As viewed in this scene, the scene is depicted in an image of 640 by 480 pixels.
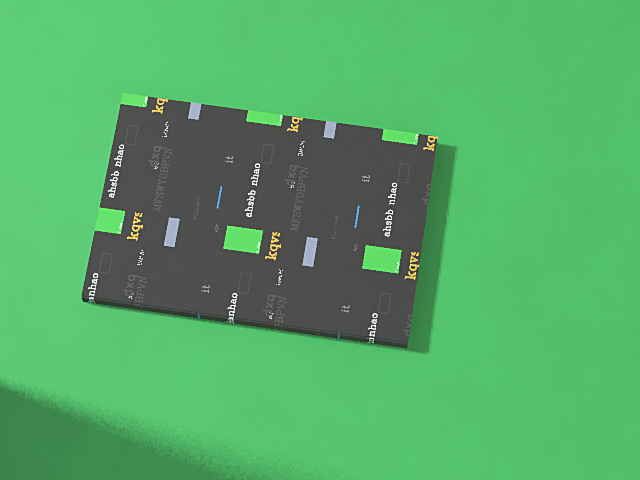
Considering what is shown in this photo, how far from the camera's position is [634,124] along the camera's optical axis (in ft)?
3.978

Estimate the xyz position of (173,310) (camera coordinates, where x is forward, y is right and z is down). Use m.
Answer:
(1.163, -0.087, 0.042)

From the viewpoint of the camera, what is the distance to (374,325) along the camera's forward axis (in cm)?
115.8

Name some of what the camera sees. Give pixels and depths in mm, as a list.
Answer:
- book (262, 220): 1182 mm

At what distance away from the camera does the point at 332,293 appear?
116.5cm

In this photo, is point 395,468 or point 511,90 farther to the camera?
point 511,90

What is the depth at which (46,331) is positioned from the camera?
116.7cm

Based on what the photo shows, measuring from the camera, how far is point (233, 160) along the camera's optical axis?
119.5cm

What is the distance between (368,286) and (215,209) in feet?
0.344

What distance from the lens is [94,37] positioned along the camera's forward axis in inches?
48.60

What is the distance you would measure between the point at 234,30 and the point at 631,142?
0.259 metres

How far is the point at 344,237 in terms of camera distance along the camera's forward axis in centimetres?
117.8

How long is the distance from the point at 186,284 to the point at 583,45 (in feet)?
0.968

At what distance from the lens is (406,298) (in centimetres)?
116.4

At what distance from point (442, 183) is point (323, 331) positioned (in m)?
0.123

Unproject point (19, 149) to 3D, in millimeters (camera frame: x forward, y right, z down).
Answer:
(1208, -186, -56)
